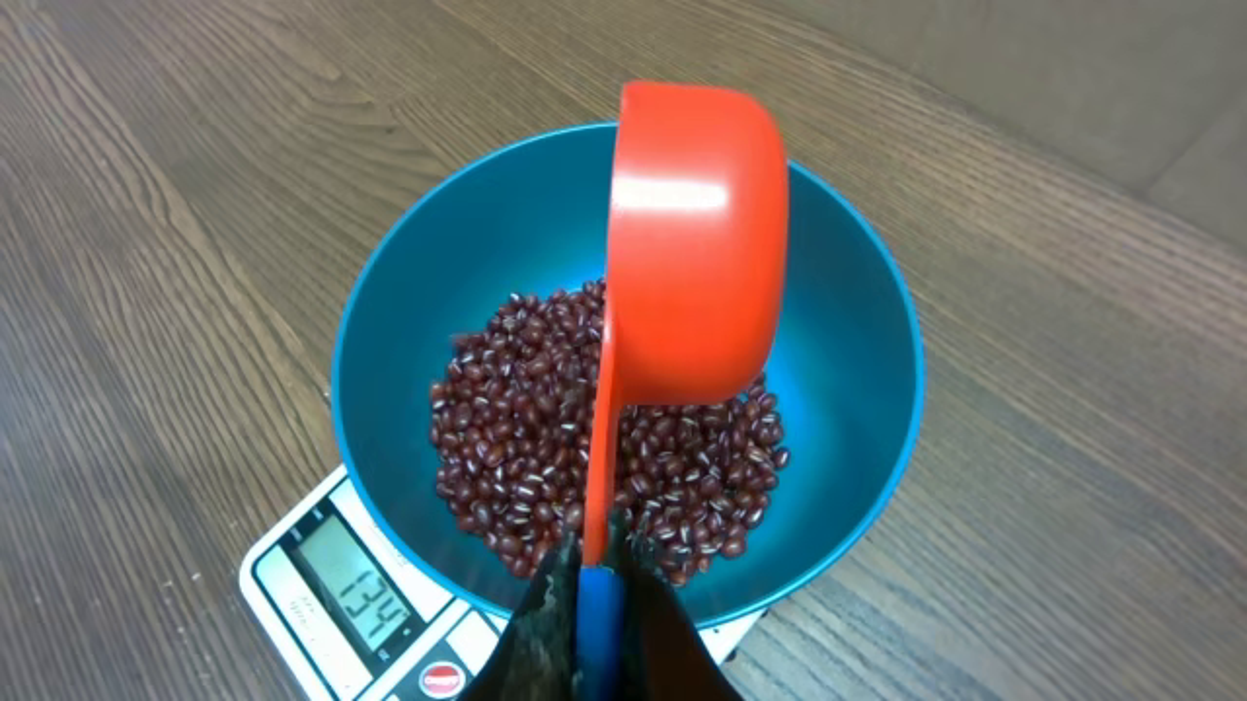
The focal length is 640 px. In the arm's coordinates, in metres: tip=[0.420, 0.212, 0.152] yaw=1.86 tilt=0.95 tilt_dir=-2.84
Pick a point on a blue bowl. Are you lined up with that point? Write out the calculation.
Blue bowl: pixel (499, 234)
Spot straight below the gripper: (616, 579)
Gap right in the picture ≈ -0.047 m
Gap up in the picture ≈ 0.138 m
Picture right, in the arm's axes = (cos(yaw), sin(yaw)) = (cos(1.86), sin(1.86)) = (-0.285, 0.958)
Picture up, in the arm's axes = (-sin(yaw), cos(yaw)) = (-0.958, -0.285)
Move = gap right × picture right + gap up × picture up = -0.047 × (-0.285, 0.958) + 0.138 × (-0.958, -0.285) = (-0.119, -0.084) m
New position = tip + move = (0.420, 0.212) + (-0.119, -0.084) = (0.301, 0.128) m
Distance to move = √((-0.119)² + (-0.084)²) = 0.146 m
Lined up (within 0.02 m)? 0.146 ≥ 0.02, so no
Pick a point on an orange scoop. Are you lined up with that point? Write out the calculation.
Orange scoop: pixel (698, 182)
Spot straight below the gripper: (616, 579)
Gap right in the picture ≈ 0.012 m
Gap up in the picture ≈ 0.056 m
Picture right, in the arm's axes = (cos(yaw), sin(yaw)) = (cos(1.86), sin(1.86)) = (-0.285, 0.958)
Picture up, in the arm's axes = (-sin(yaw), cos(yaw)) = (-0.958, -0.285)
Move = gap right × picture right + gap up × picture up = 0.012 × (-0.285, 0.958) + 0.056 × (-0.958, -0.285) = (-0.057, -0.004) m
New position = tip + move = (0.420, 0.212) + (-0.057, -0.004) = (0.363, 0.208) m
Distance to move = √((-0.057)² + (-0.004)²) = 0.057 m
Lined up (within 0.02 m)? 0.057 ≥ 0.02, so no
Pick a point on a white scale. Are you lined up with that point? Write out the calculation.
White scale: pixel (378, 639)
Spot straight below the gripper: (616, 579)
Gap right in the picture ≈ -0.087 m
Gap up in the picture ≈ 0.004 m
Picture right, in the arm's axes = (cos(yaw), sin(yaw)) = (cos(1.86), sin(1.86)) = (-0.285, 0.958)
Picture up, in the arm's axes = (-sin(yaw), cos(yaw)) = (-0.958, -0.285)
Move = gap right × picture right + gap up × picture up = -0.087 × (-0.285, 0.958) + 0.004 × (-0.958, -0.285) = (0.021, -0.084) m
New position = tip + move = (0.420, 0.212) + (0.021, -0.084) = (0.441, 0.128) m
Distance to move = √(0.021² + (-0.084)²) = 0.087 m
Lined up (within 0.02 m)? 0.087 ≥ 0.02, so no
